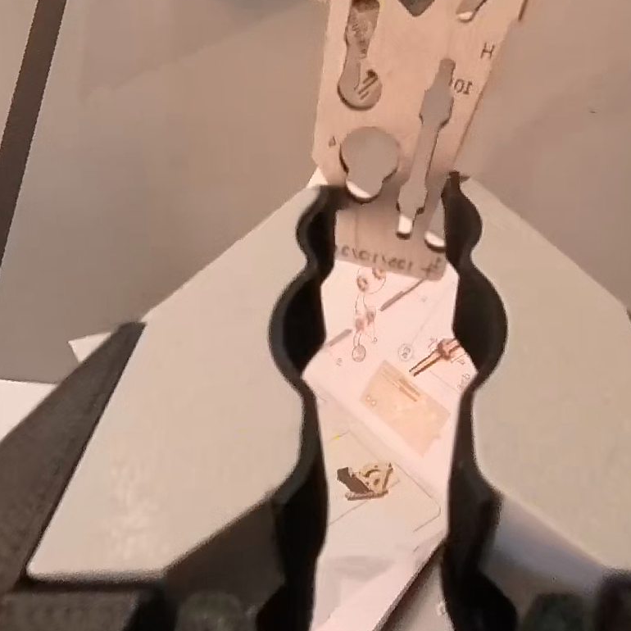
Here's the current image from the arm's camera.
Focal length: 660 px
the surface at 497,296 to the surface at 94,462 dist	57 mm
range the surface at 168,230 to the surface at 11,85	275 mm
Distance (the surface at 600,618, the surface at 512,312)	42 mm
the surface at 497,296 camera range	95 mm
